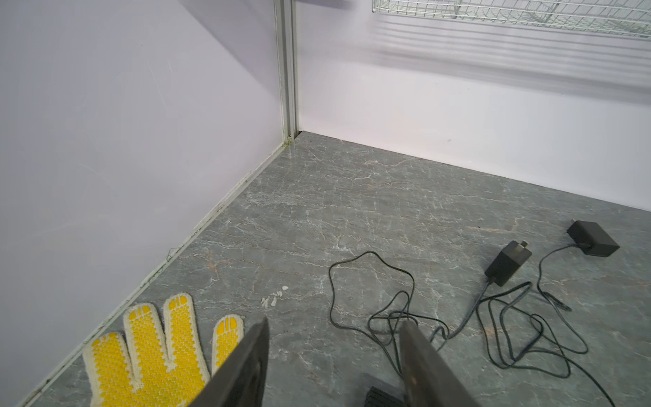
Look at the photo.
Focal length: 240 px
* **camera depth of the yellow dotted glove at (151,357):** 24.6 cm.
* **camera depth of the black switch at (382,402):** 21.0 cm.
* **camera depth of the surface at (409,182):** 49.2 cm.
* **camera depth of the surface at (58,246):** 25.5 cm.
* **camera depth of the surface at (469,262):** 35.4 cm.
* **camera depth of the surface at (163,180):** 35.1 cm.
